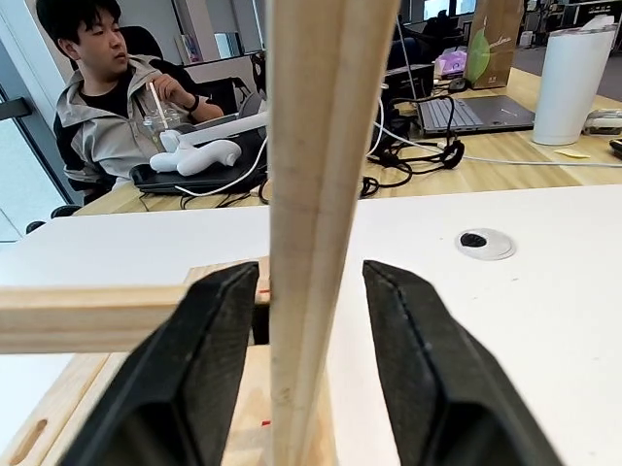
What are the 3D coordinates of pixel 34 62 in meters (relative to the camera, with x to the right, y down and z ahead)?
(-1.122, -0.768, 1.167)

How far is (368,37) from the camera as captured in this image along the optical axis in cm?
5.6

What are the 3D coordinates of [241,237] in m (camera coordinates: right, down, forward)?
(-0.097, -0.020, 0.413)

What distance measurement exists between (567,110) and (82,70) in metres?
1.191

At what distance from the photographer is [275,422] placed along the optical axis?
12.1 centimetres

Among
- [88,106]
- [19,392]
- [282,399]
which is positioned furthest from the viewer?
[88,106]

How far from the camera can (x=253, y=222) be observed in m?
0.444

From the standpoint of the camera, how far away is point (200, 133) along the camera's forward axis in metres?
0.630

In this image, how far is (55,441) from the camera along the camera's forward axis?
7.53 inches

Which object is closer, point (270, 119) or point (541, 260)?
point (270, 119)

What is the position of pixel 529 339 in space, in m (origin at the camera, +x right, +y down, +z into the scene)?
(0.164, 0.066, 0.221)

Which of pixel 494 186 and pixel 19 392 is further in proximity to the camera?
pixel 494 186

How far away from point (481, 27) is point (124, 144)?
119.8cm

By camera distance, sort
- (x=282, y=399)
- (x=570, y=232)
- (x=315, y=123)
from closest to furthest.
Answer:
(x=315, y=123)
(x=282, y=399)
(x=570, y=232)

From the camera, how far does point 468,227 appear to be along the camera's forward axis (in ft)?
1.143

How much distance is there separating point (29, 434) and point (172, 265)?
0.214 metres

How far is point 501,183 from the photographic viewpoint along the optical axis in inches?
17.39

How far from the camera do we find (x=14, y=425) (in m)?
0.225

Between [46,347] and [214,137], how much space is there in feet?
1.983

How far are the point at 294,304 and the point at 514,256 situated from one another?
11.61 inches

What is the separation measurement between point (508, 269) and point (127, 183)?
80.2 cm

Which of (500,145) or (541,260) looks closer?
(541,260)

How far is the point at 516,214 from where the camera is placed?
0.357 meters
